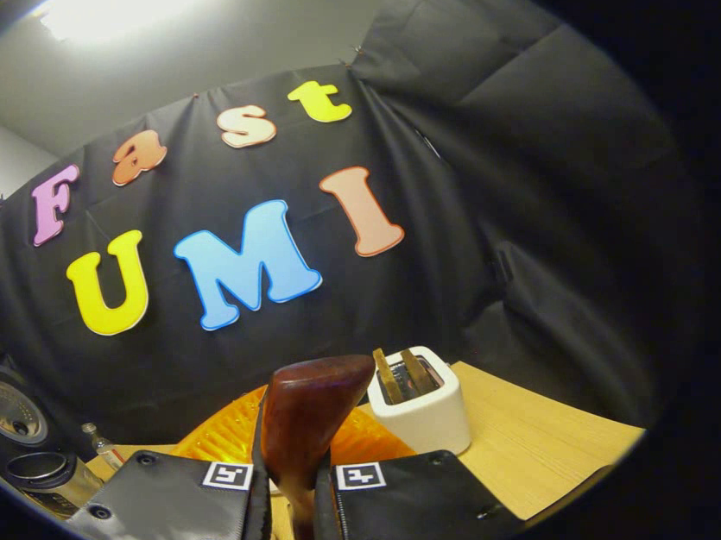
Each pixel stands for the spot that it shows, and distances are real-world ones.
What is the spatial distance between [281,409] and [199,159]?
0.918 m

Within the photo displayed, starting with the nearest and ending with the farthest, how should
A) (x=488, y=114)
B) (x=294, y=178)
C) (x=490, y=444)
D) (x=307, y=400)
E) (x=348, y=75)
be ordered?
(x=307, y=400) → (x=490, y=444) → (x=488, y=114) → (x=294, y=178) → (x=348, y=75)

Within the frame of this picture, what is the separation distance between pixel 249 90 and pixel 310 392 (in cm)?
121.0

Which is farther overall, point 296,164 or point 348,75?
point 348,75

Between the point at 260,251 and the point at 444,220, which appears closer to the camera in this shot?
the point at 260,251

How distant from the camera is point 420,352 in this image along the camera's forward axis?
43.4 cm

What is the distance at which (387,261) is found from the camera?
0.811 metres

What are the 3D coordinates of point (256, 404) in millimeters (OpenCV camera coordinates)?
(-44, 72, 108)

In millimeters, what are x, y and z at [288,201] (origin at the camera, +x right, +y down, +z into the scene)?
(-202, -229, 763)

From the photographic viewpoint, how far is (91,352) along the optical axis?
49.2 cm

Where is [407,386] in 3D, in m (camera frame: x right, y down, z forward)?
(0.071, 0.176, 0.342)

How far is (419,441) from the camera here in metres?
0.295

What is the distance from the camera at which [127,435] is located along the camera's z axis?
0.480 meters

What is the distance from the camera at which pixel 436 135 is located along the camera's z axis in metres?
0.789

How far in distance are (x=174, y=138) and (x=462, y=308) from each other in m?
1.148

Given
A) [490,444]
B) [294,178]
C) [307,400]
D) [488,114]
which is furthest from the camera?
[294,178]

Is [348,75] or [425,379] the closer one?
[425,379]

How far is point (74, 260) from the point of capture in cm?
50.7

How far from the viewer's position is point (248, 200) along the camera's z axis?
729mm

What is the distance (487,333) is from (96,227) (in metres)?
1.279

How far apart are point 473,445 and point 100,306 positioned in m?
0.963

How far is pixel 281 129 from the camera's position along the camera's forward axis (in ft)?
2.662

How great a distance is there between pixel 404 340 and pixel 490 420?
0.435 meters
